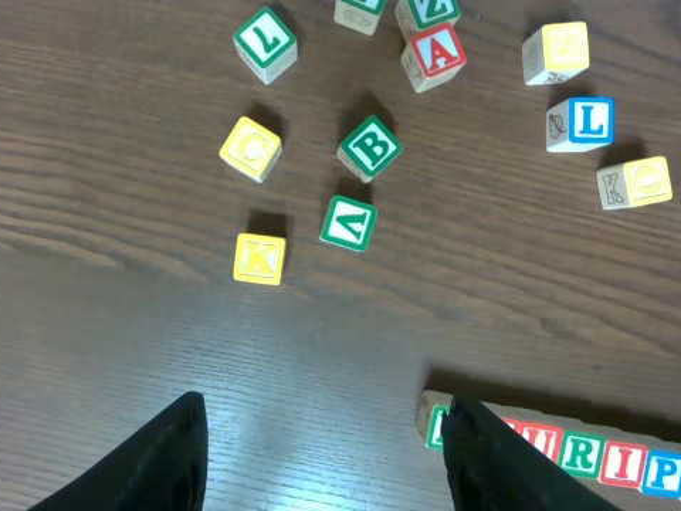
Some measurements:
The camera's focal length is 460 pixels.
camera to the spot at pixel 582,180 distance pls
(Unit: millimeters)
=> 339 millimeters
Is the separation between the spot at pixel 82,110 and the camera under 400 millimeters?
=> yes
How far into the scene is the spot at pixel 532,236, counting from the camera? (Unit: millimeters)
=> 337 millimeters
